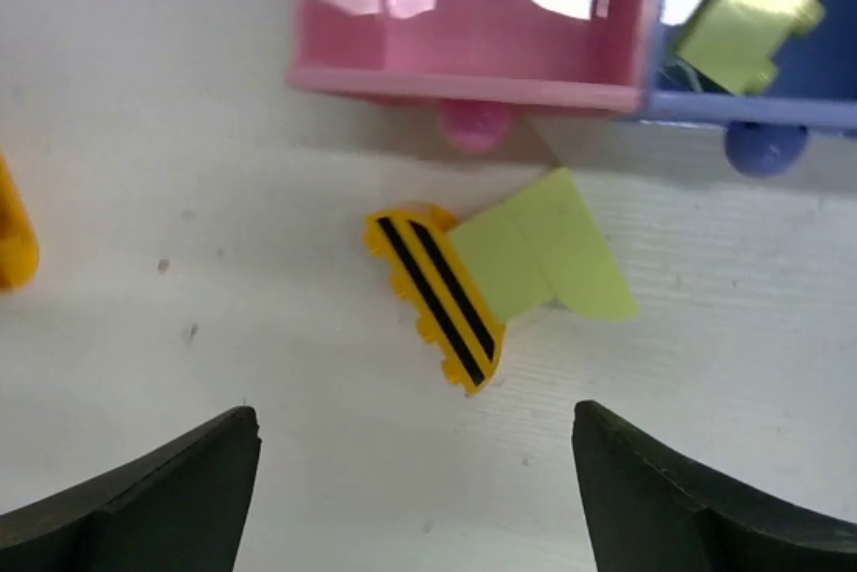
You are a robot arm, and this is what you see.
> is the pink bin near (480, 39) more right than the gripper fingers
Yes
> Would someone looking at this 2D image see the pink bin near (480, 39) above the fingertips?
Yes
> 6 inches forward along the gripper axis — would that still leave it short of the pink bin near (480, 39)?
No
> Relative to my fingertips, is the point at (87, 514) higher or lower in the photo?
Lower
